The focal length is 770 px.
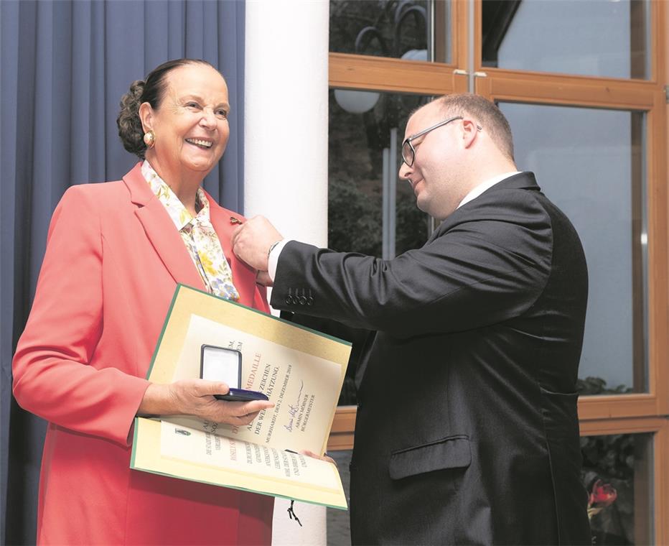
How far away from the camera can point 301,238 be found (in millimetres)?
2920

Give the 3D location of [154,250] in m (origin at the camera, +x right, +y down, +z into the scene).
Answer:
(-0.39, -0.05, 1.69)

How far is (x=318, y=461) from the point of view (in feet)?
5.44

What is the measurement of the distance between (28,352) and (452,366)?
0.90 m

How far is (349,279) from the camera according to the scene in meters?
1.66

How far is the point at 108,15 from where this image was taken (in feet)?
8.70

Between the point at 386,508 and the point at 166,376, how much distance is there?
0.61m

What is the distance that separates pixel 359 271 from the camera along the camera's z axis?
1.67 m

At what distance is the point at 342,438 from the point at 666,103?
2.28 metres

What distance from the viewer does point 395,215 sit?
3.53m

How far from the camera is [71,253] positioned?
1573 mm

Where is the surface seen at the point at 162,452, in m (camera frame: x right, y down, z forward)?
(-0.31, 0.32, 1.38)

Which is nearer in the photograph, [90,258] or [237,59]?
[90,258]

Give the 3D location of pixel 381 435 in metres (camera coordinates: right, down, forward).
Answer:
(0.11, 0.38, 1.79)

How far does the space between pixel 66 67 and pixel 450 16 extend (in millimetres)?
1836

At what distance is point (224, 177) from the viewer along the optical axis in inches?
110

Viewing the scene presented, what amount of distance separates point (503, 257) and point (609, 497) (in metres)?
2.60

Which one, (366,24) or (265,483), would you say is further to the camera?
(366,24)

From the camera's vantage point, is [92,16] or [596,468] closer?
[92,16]

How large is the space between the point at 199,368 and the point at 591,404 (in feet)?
8.62

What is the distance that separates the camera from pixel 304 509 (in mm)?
2871

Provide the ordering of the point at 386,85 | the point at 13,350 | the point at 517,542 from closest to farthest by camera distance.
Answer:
the point at 517,542
the point at 13,350
the point at 386,85

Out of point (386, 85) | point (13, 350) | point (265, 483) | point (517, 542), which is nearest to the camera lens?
point (265, 483)
